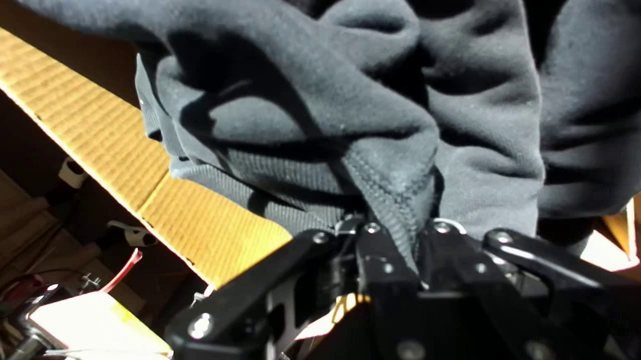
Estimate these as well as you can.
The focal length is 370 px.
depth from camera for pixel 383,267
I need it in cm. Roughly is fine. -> roughly 10 centimetres
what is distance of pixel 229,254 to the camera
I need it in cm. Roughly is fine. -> roughly 34 centimetres
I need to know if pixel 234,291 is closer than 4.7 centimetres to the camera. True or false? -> false
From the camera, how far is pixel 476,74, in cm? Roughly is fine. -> roughly 14 centimetres
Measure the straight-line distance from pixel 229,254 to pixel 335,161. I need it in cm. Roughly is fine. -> roughly 23 centimetres
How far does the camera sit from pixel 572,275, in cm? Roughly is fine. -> roughly 10 centimetres
